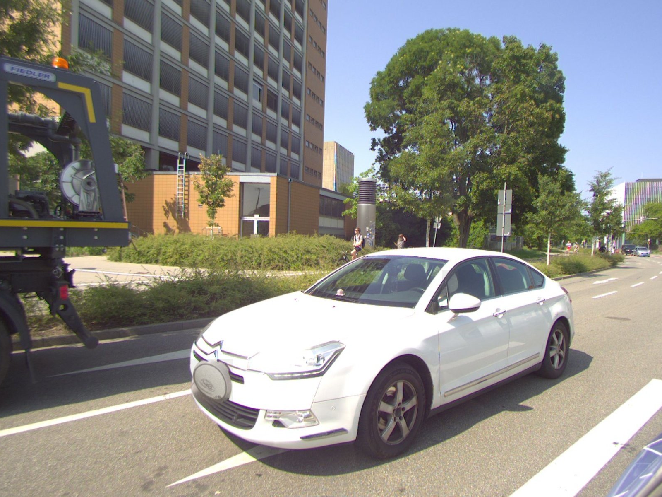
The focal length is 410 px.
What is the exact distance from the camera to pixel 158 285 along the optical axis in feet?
25.5

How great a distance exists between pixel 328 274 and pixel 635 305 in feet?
32.6

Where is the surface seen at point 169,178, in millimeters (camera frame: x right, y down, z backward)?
(-10653, -4412, -26875)

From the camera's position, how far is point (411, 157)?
43.3ft

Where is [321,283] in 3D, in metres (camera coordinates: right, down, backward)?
(-0.10, 0.37, -4.51)

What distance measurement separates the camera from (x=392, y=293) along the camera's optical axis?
514cm

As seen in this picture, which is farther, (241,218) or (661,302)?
(241,218)

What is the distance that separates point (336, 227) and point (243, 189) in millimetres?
10539

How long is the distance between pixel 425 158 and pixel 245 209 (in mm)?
15923

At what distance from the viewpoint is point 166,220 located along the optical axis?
26974 millimetres

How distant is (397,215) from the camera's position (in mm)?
44946

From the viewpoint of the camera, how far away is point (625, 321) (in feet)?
27.2

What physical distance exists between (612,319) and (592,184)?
2573 cm

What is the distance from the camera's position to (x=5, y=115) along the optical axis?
16.1 ft

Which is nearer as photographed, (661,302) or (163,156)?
(661,302)

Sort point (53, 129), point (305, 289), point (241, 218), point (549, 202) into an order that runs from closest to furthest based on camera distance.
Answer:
point (305, 289), point (53, 129), point (549, 202), point (241, 218)

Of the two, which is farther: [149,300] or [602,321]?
[602,321]

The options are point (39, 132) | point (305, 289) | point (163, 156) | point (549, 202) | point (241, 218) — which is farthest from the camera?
point (163, 156)

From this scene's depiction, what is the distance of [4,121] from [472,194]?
29592 mm

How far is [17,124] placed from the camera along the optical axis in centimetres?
528

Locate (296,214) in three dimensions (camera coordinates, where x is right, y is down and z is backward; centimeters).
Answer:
(-230, -220, -2763)

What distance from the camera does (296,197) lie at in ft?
90.4

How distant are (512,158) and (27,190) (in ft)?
101
